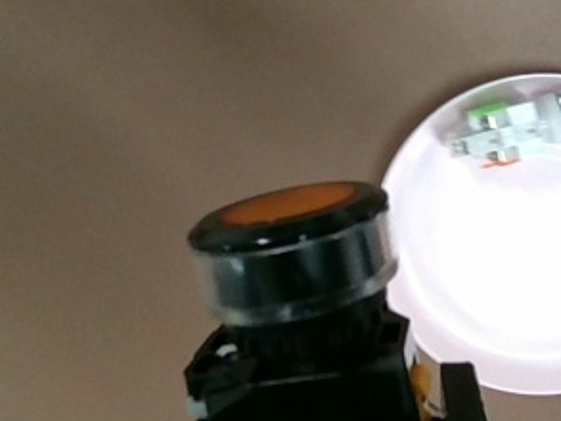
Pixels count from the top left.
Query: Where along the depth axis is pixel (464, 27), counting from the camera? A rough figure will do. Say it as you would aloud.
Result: fifteen inches
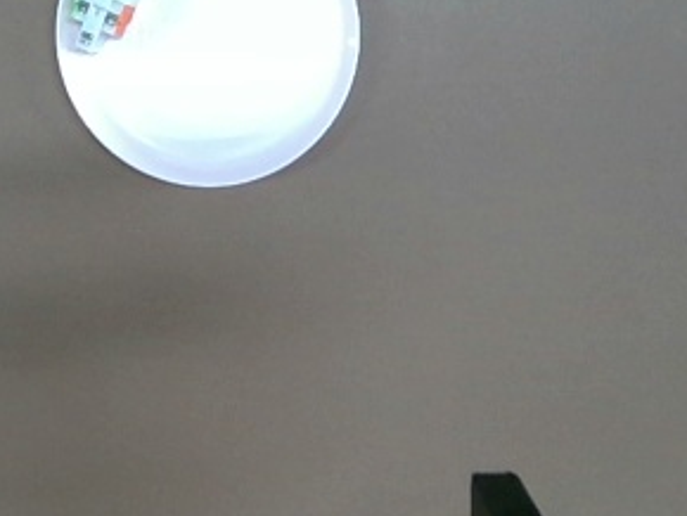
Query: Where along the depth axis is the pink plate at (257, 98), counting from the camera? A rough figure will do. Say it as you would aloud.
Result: twenty-two inches
